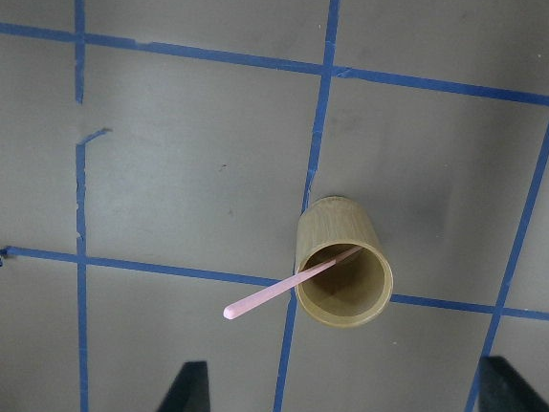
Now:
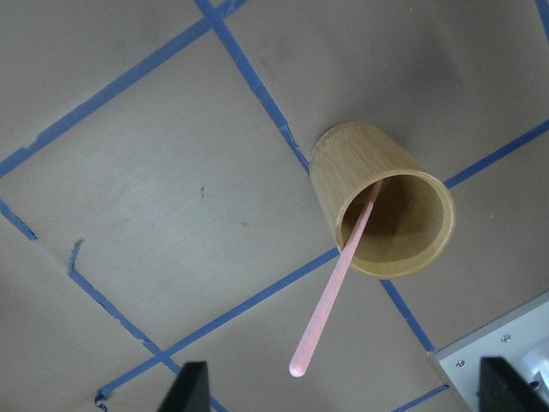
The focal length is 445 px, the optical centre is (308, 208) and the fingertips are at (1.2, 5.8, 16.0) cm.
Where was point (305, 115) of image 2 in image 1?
[331, 175]
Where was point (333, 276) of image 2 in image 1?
[277, 285]
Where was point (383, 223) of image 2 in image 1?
[327, 282]
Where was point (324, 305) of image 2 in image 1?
[263, 295]
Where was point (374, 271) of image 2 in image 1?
[305, 304]
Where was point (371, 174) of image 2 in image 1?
[356, 238]
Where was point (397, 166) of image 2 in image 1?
[374, 247]
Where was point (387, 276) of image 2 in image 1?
[311, 315]
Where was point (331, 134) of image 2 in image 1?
[338, 200]
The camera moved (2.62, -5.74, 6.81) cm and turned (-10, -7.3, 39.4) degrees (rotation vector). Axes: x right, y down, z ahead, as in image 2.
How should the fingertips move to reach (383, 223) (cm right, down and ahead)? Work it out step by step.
In image 1: (327, 282)
Lens distortion: small
Corrected for the turn = (327, 282) rotated by (10, 7.3, -39.4) degrees = (397, 162)
Parallax in y = 162 − 223 = -61 px
Pixels from centre = 162 − 208 = -46 px
Depth = (focal length × move down − pixels from centre × move ahead) ÷ parallax = (445 × (-5.74) − (-46) × 6.81) ÷ (-61) = (-2554.3 − (-313.26)) ÷ (-61) = -2241.04 ÷ (-61) = 36.7 cm
Right of the camera = (x − centre x) × depth ÷ focal length = (383 − 308) × 36.7 ÷ 445 = 6.2 cm
Down from the camera = (y − centre y) × depth ÷ focal length = (223 − 208) × 36.7 ÷ 445 = 1.2 cm
Offset = (right, down, depth) − fingertips = (6.2, 1.2, 36.7) − (1.2, 5.8, 16.0) = (5.0, -4.6, 20.7) cm
Would closing now pinch that exact spot? no
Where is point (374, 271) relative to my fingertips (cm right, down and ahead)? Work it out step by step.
In image 1: (305, 304)
Lens distortion: small
Corrected for the turn = (305, 304) rotated by (10, 7.3, -39.4) degrees = (393, 193)
Parallax in y = 193 − 271 = -78 px
Pixels from centre = 193 − 208 = -15 px
Depth = (focal length × move down − pixels from centre × move ahead) ÷ parallax = (445 × (-5.74) − (-15) × 6.81) ÷ (-78) = (-2554.3 − (-102.15)) ÷ (-78) = -2452.15 ÷ (-78) = 31.4 cm
Right of the camera = (x − centre x) × depth ÷ focal length = (374 − 308) × 31.4 ÷ 445 = 4.7 cm
Down from the camera = (y − centre y) × depth ÷ focal length = (271 − 208) × 31.4 ÷ 445 = 4.4 cm
Offset = (right, down, depth) − fingertips = (4.7, 4.4, 31.4) − (1.2, 5.8, 16.0) = (3.5, -1.4, 15.4) cm
Would closing now pinch that exact spot? no
